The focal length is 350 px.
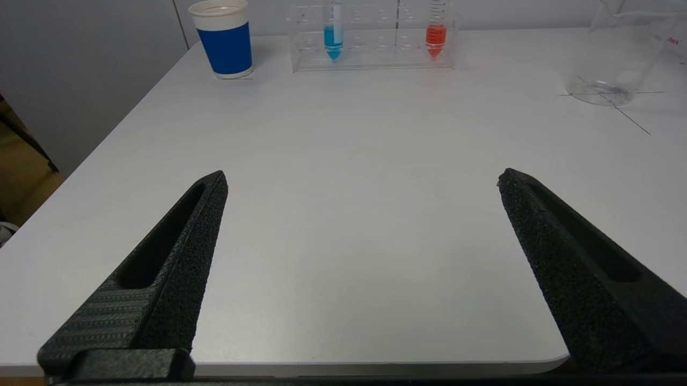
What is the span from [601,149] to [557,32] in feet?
1.245

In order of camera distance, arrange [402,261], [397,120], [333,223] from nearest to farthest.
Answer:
[402,261]
[333,223]
[397,120]

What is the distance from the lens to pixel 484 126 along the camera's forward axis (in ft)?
1.277

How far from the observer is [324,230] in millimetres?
280

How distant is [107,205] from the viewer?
312mm

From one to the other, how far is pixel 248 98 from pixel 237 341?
0.330 m

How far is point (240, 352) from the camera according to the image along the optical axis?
0.688 feet

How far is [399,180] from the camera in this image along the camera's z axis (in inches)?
12.72

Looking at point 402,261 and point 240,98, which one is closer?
point 402,261

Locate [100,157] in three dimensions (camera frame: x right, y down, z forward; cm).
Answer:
(-25.6, -3.5, 36.7)

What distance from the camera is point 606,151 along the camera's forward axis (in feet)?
1.139

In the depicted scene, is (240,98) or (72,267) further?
(240,98)

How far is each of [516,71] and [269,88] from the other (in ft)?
1.166

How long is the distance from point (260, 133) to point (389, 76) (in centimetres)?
21.6

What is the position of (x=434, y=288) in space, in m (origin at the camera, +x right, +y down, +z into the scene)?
(0.065, 0.067, 0.238)

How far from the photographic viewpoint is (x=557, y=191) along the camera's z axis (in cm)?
30.6

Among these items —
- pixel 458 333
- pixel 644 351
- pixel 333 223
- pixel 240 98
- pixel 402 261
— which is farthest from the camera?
pixel 240 98

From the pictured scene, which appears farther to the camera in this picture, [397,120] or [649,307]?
[397,120]

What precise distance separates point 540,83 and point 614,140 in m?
0.142

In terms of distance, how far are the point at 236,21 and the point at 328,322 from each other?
0.405 metres

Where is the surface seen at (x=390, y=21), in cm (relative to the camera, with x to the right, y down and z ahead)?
(9.1, -30.7, 62.5)

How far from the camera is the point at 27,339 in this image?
0.220m

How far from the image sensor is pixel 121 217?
30.0 centimetres
